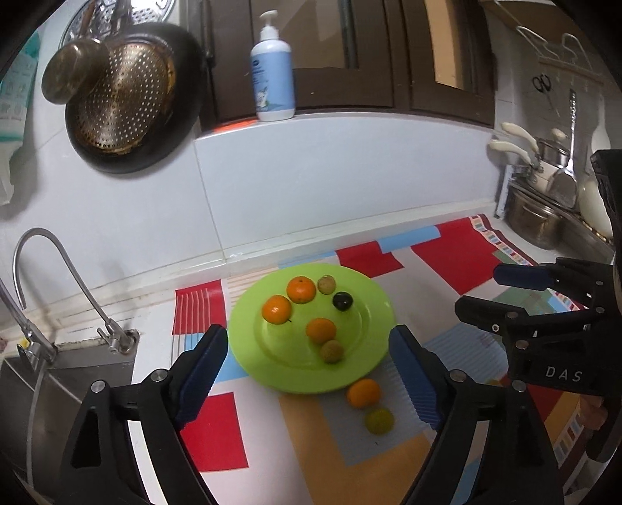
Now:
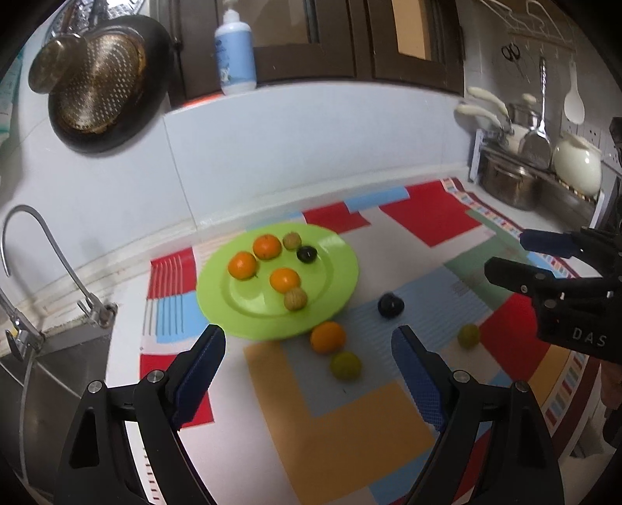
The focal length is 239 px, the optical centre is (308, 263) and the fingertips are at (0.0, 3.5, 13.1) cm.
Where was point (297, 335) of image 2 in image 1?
[334, 390]
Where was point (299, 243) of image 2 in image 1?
[334, 288]
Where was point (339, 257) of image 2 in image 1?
[374, 306]
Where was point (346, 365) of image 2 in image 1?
[379, 420]
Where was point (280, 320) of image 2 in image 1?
[316, 372]
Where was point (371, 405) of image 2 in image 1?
[399, 455]
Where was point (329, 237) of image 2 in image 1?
[364, 283]
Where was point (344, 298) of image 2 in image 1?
[380, 353]
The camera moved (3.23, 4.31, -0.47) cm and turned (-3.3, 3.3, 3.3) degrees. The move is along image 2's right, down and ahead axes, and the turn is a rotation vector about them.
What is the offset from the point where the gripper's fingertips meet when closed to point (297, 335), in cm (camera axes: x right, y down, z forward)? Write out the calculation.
In image 1: (334, 390)
Lens distortion: too large to triangulate
Depth ~ 24.9 cm
Right of the camera ~ -1.2 cm
Down from the camera ~ 7.7 cm
From the fingertips = (right, down, depth) - fingertips = (-1.2, 7.7, 24.9) - (0.0, 3.5, 13.1) = (-1.2, 4.2, 11.8) cm
Would the fingertips close on that exact spot? no
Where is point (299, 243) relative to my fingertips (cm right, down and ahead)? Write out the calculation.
In image 1: (334, 288)
Lens distortion: small
With the camera's turn undone = (334, 288) rotated by (3.3, -3.3, -3.3) degrees = (321, 273)
Shift in y = 273 - 243 = 30 px
Pixels from centre = 273 - 263 = 10 px
Depth = (focal length * move down - pixels from centre * move ahead) / shift = (239 * 4.31 - 10 * (-0.47)) / 30 = (1030.09 - (-4.7)) / 30 = 1034.79 / 30 = 34.5 cm
Right of the camera = (x - centre x) * depth / focal length = (299 - 308) * 34.5 / 239 = -1.3 cm
Down from the camera = (y - centre y) * depth / focal length = (243 - 263) * 34.5 / 239 = -2.9 cm
From the fingertips = (right, down, depth) - fingertips = (-1.3, -2.9, 34.5) - (0.0, 3.5, 13.1) = (-1.3, -6.4, 21.4) cm
Would the fingertips close on that exact spot? no
